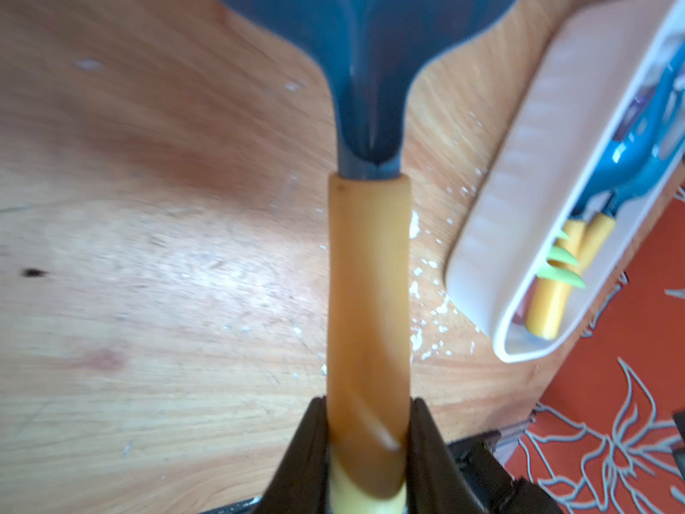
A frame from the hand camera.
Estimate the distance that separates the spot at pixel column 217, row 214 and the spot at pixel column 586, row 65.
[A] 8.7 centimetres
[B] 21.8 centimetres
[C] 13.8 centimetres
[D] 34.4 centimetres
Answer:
B
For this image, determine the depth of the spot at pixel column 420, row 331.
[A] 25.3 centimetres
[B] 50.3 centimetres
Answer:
A
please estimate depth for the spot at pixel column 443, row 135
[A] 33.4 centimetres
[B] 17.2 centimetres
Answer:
B
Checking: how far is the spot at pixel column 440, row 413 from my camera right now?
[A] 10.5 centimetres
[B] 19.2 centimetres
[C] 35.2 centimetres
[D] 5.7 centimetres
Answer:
C
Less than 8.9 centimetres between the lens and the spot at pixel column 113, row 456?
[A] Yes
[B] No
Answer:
B
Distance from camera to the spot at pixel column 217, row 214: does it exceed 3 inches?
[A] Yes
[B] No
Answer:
A
